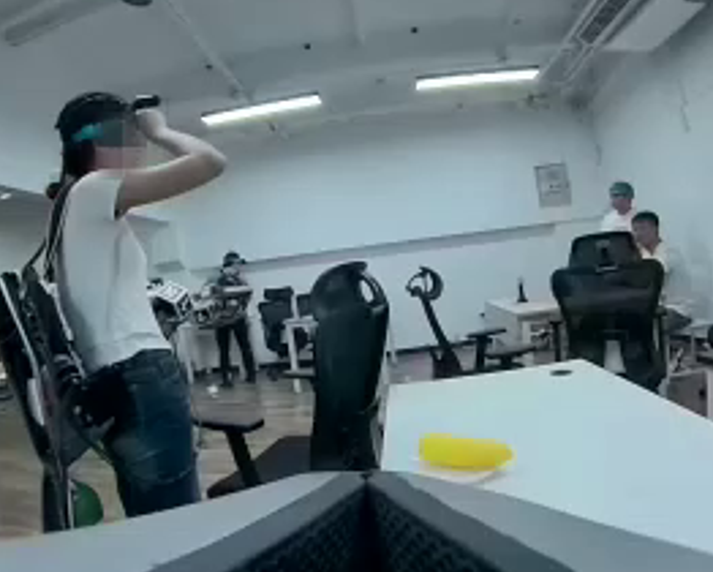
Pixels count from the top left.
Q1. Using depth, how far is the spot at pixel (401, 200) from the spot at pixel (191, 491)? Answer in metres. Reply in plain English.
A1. The actual distance between the spot at pixel (401, 200) and the spot at pixel (191, 491) is close to 4.40 m.

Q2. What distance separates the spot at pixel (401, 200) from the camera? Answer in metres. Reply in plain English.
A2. The spot at pixel (401, 200) is at a depth of 4.90 m.

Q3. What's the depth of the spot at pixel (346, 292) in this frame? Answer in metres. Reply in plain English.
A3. Measured from the camera, the spot at pixel (346, 292) is 1.29 m away.

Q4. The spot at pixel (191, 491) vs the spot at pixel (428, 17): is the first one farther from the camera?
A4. Nope.

